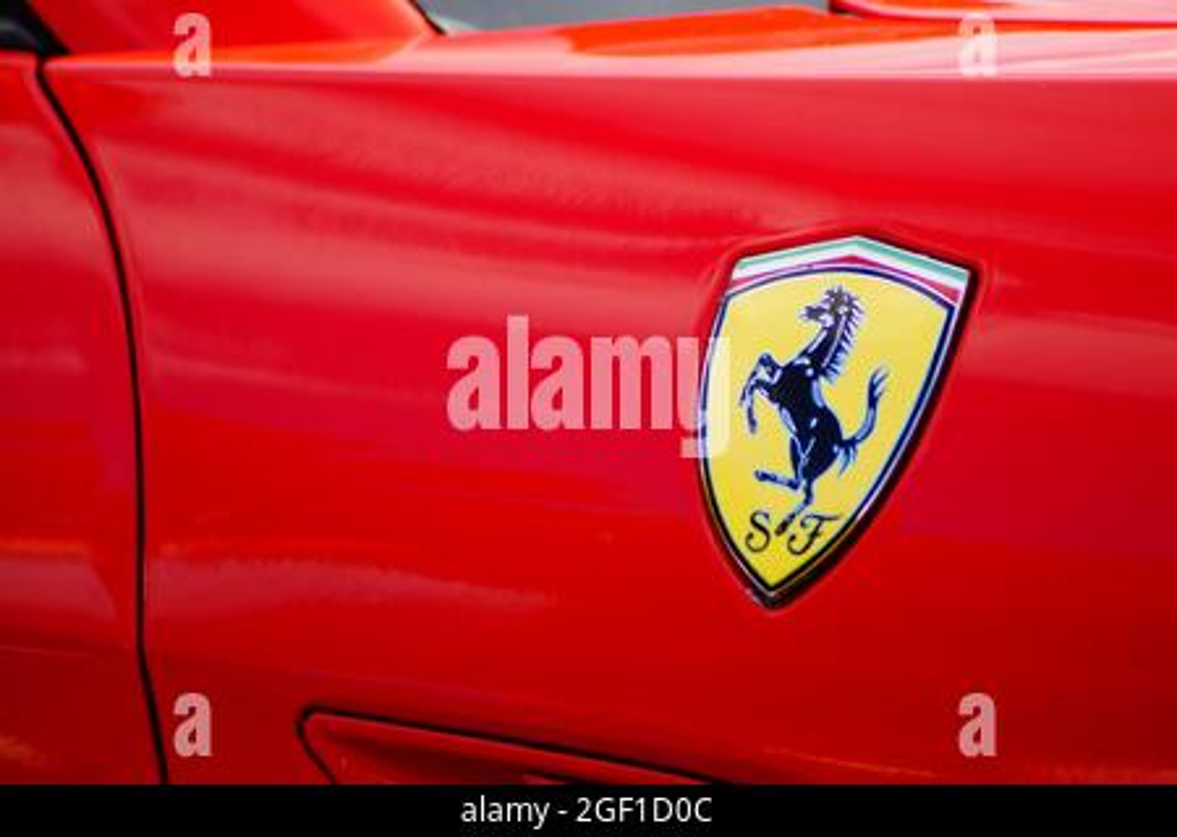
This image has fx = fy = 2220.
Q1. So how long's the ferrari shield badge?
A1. 16.2 cm

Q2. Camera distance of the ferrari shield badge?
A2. 101.1 cm

